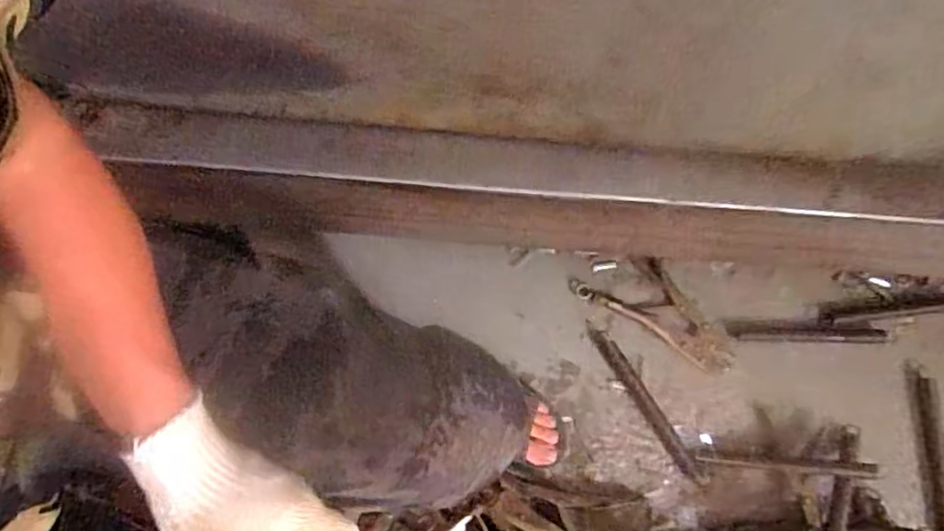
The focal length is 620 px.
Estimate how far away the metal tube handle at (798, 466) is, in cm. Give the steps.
Edges: (696, 455), (878, 472)
True span ≈ 23.6 cm
Span in the image = √((878 - 696)² + (472 - 455)²) = 183 px
Distance from the camera = focal length · true span / span in the image = 620 · 23.6 / 183 = 80.0 cm
